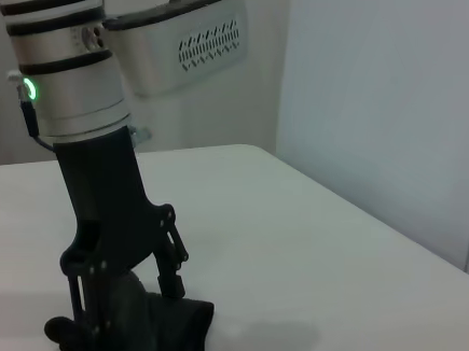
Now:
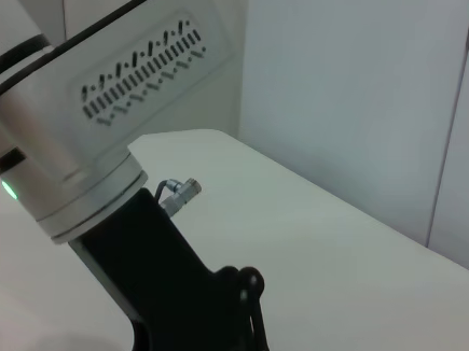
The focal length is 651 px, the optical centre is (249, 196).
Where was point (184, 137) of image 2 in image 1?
[221, 152]
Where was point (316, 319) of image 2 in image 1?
[353, 342]
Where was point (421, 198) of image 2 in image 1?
[459, 222]
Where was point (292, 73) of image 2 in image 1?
[331, 92]
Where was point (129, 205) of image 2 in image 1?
moved
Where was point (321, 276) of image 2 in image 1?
[358, 298]
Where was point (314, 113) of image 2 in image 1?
[352, 132]
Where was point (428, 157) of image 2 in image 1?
[468, 181]
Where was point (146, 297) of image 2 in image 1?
moved
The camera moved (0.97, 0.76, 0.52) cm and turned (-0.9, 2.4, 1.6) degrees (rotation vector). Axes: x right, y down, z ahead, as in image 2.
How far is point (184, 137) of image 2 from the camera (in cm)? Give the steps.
Match in image 1: (221, 152)
Lens distortion: small
With the camera's turn undone = (221, 152) rotated by (0.9, -2.4, -1.6) degrees = (192, 143)
Parallax in x = 192 - 184 = 8 px, too small to triangulate
Depth by eye ~ 86.9 cm
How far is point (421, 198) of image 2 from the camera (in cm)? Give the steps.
Match in image 1: (459, 222)
Lens distortion: small
With the camera's turn undone = (459, 222) rotated by (0.9, -2.4, -1.6) degrees = (430, 206)
Parallax in x = 430 - 421 = 9 px, too small to triangulate
Depth by eye ~ 67.0 cm
